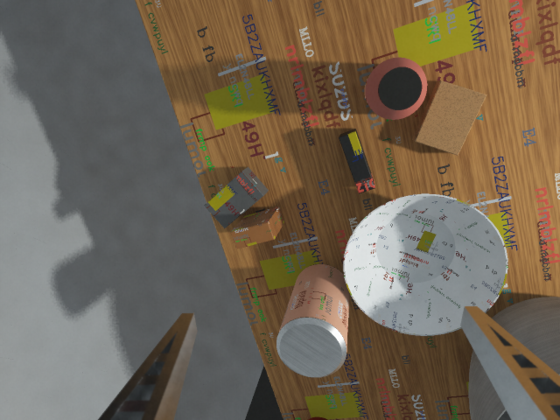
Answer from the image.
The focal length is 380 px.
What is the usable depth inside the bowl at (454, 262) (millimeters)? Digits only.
51

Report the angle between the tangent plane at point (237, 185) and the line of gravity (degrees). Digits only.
90

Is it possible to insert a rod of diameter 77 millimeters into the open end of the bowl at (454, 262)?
Yes.

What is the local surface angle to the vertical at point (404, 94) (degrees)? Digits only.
90

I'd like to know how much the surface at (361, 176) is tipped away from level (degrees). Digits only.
0

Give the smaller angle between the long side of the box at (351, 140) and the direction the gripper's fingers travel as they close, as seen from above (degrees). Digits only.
70

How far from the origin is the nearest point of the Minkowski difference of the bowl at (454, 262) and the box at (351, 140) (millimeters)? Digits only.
20

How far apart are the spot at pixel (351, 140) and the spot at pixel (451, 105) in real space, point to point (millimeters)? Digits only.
98

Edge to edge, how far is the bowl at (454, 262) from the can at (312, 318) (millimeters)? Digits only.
8

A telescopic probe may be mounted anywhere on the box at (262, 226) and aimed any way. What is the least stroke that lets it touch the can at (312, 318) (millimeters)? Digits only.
61

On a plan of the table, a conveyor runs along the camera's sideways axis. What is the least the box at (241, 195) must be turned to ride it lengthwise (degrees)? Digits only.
42

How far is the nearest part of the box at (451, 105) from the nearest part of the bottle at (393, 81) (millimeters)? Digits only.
17

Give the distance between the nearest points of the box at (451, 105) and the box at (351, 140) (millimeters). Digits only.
50

